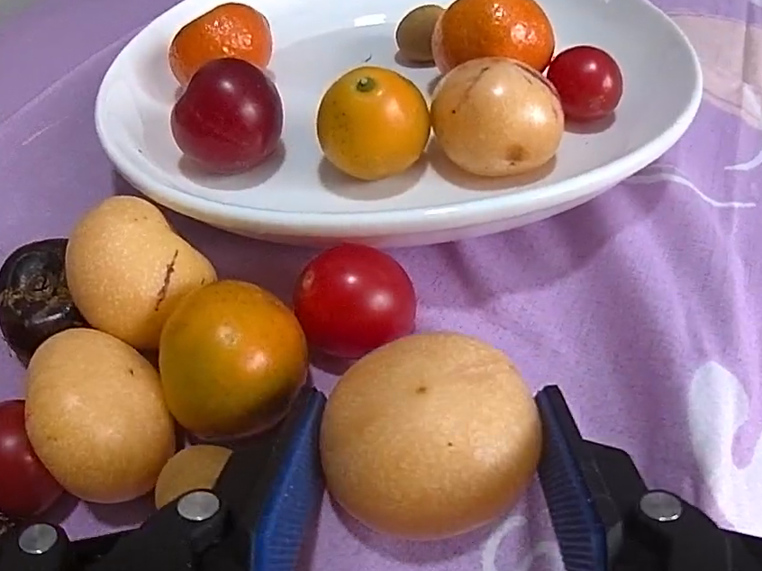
From the camera, how far is the pale yellow fruit at <98, 421>, in cm? Round it.
10
Quick one: depth of the speckled yellow fruit at <433, 425>, in cm? Round it.
10
Looking at the speckled yellow fruit at <433, 425>, how wide is it, in cm? Round it.
4
Find the real distance, not the image one, between the speckled yellow fruit at <433, 425> and the small orange at <488, 22>. (in cm) Round it.
15
